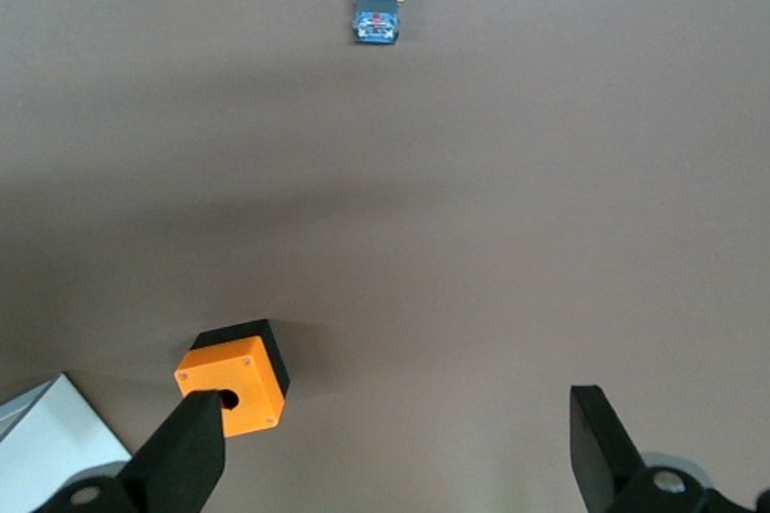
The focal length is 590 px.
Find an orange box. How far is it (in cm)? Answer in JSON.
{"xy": [234, 359], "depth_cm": 51.6}
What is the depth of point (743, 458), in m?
0.643
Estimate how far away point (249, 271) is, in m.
0.557
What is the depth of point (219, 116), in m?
0.513
